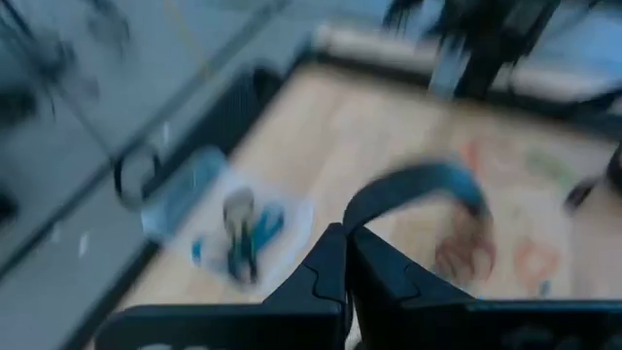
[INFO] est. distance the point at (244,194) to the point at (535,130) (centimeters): 53.3
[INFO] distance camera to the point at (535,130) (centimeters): 57.0
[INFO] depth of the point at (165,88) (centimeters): 203.5
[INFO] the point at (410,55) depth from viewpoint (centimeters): 70.0
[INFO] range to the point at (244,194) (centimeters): 51.0
